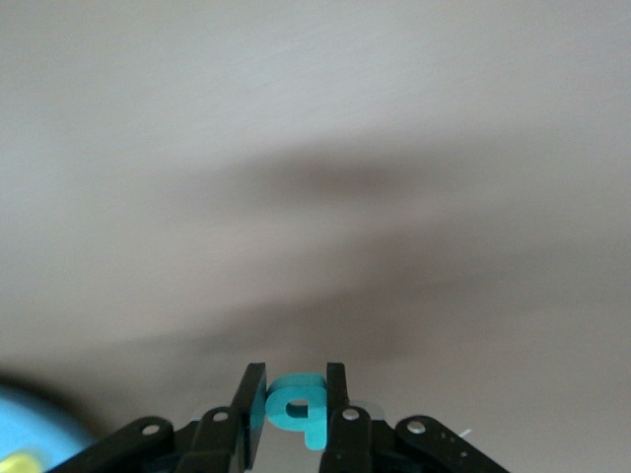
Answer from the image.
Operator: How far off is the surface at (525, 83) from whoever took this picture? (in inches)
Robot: 7.3 in
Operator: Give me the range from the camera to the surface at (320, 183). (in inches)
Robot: 8.0 in
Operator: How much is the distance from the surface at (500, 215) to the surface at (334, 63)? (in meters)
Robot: 0.117 m
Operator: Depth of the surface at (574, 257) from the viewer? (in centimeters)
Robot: 21.1 cm
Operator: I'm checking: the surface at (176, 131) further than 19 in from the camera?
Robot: no
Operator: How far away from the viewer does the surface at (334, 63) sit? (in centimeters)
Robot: 18.5 cm
